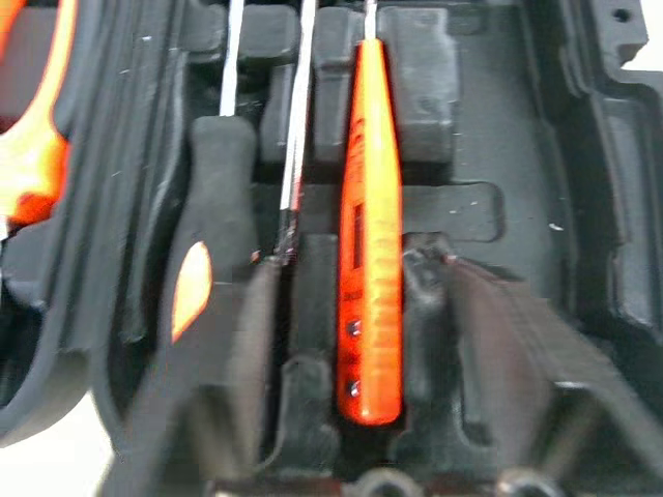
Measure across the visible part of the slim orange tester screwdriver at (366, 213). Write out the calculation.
Real size ≈ 1.7 cm
Endpoints: (340, 213), (402, 213)
Apparent size = 402 - 340 = 62 px
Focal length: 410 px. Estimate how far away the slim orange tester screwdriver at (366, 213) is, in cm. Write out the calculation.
Depth = focal length × real size / apparent size = 410 × 1.7 / 62 = 11.2 cm
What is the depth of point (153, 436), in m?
0.061
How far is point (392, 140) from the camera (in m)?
0.113
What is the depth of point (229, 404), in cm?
6.6
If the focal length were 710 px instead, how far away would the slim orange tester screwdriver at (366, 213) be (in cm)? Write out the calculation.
Depth = focal length × real size / apparent size = 710 × 1.7 / 62 = 19.5 cm
